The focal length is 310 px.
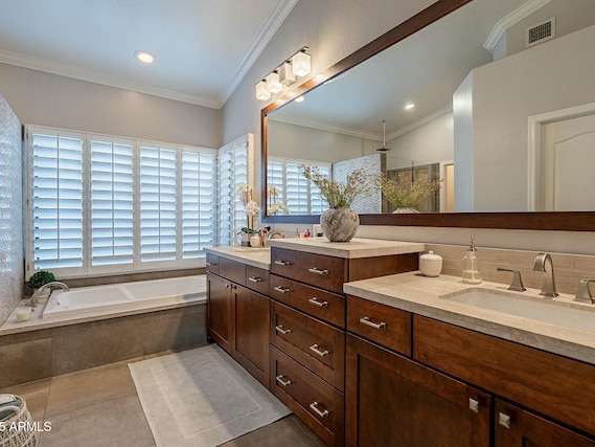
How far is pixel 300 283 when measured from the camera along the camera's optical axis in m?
1.66

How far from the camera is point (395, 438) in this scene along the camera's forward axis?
114 cm

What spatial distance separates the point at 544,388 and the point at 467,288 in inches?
21.5

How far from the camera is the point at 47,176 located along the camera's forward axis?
3191 millimetres

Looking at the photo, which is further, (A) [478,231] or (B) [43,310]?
(B) [43,310]

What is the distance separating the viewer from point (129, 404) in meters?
2.03

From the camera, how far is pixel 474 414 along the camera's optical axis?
90cm

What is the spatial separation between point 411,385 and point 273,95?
8.90 ft

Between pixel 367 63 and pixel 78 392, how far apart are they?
2.94m

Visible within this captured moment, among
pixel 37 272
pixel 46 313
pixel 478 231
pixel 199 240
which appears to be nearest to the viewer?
pixel 478 231

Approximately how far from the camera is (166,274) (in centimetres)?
378

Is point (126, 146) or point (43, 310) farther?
point (126, 146)

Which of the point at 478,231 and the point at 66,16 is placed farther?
the point at 66,16

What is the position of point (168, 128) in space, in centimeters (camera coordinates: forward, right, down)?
(388, -157, -117)

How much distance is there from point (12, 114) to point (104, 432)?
2.71 metres

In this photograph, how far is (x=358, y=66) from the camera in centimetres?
207

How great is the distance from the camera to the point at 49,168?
3.21m

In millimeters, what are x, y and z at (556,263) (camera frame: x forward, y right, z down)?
(1175, 1023, 156)

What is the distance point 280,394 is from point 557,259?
1568mm

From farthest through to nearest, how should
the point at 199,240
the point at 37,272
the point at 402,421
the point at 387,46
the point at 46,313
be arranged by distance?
1. the point at 199,240
2. the point at 37,272
3. the point at 46,313
4. the point at 387,46
5. the point at 402,421

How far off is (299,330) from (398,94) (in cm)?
149

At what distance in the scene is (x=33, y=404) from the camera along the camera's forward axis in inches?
80.7

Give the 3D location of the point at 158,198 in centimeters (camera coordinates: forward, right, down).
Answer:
(375, -164, -30)
